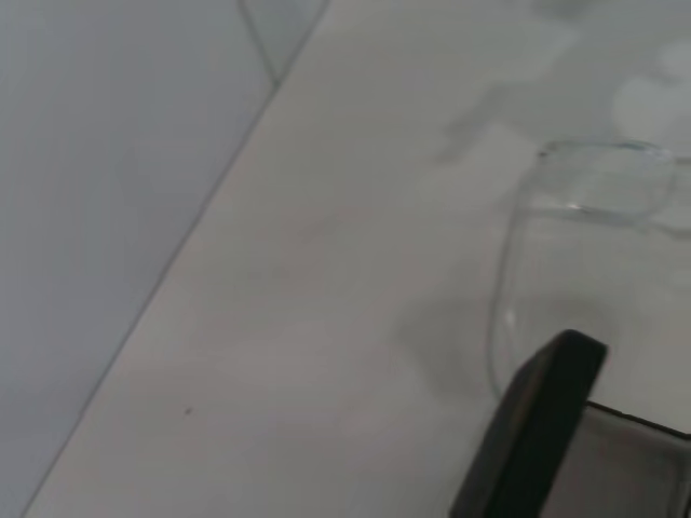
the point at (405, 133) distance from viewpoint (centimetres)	45.2
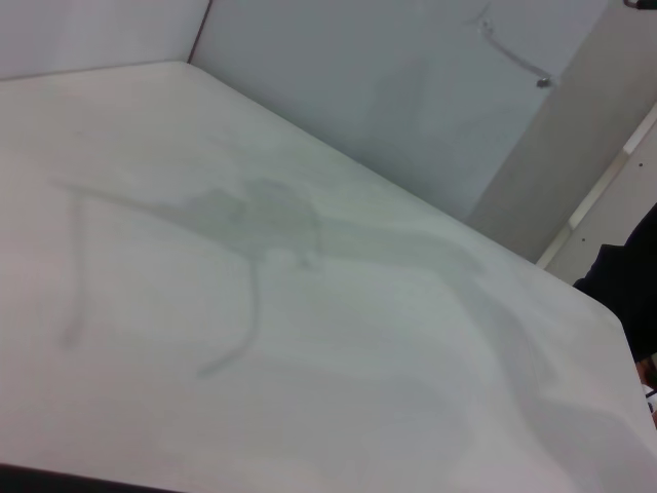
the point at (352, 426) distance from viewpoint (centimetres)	35.3
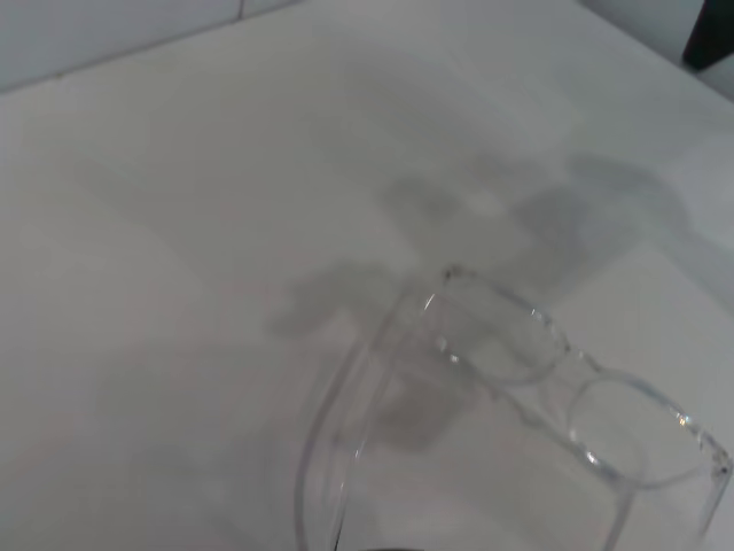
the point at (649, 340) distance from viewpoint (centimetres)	40.6
